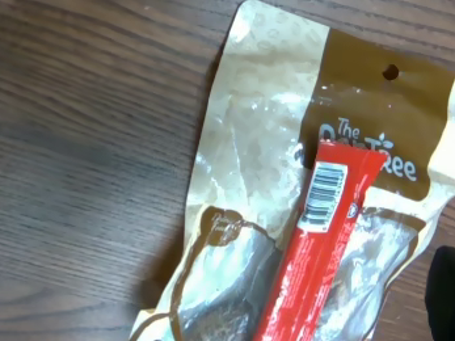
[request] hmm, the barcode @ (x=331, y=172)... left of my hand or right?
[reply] right
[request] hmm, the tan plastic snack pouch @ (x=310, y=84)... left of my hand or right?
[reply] right
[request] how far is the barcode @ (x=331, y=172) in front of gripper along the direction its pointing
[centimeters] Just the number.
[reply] 8.9
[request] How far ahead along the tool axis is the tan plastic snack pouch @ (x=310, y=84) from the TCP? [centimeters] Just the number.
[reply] 11.5
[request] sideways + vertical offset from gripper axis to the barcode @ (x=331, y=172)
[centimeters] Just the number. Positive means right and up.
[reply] (6.0, -3.2)
